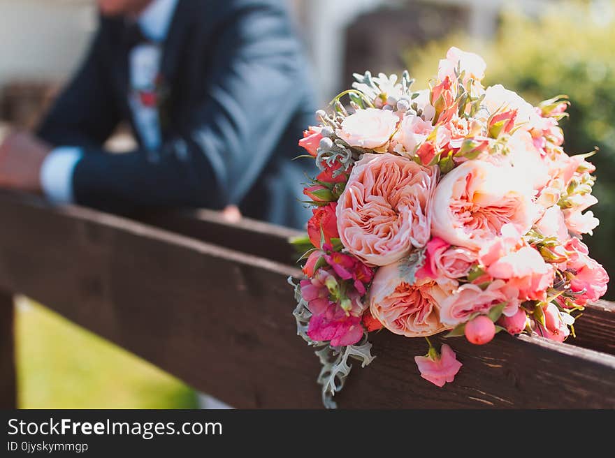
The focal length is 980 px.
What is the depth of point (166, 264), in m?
1.544
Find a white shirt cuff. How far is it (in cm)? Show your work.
Location: (59, 174)
Edge pixels: (54, 202), (66, 146)
Apparent size = √((66 - 54)² + (202 - 146)²) = 57 px
Physical size ≈ 11.0 cm
Depth = focal length × physical size / apparent size = 980 × 11.0 / 57 = 189.1 cm
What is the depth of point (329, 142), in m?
1.164
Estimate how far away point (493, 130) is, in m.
1.145
